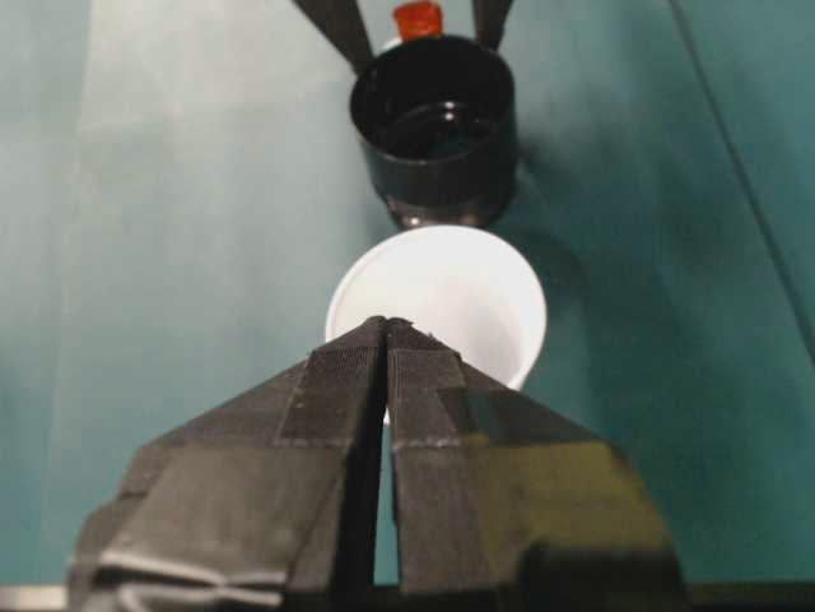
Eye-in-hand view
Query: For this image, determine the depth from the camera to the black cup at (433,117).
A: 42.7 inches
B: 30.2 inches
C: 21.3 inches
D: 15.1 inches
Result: D: 15.1 inches
